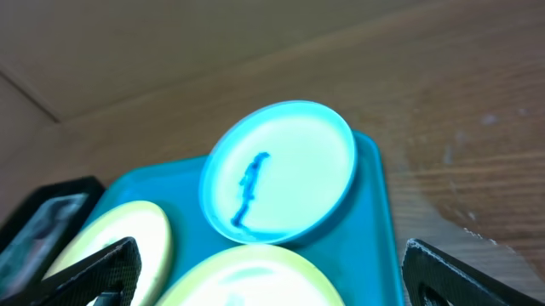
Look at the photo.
What distance separates the spot at (102, 180) from the camera? No need to be exact. Say it as you would aloud.
Fifty-one centimetres.
which one is more distant the spot at (281, 170) or the spot at (444, 17)
The spot at (444, 17).
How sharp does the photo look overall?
The image is somewhat soft, with noticeable blur toward the left side and background.
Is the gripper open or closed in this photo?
It is open.
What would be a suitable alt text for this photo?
A wrist-camera view of pale round dishes on a blue tray on a brown wooden surface, with dark gripper fingers at the bottom corners.
If I'm looking through this camera, how far away is the spot at (520, 119)? No need to be exact. Say it as you would aloud.
Twenty-six centimetres.
How far are the spot at (520, 119) and the spot at (281, 170) from each other? No need to be exact. Say it as you would aloud.
Twenty-four centimetres.
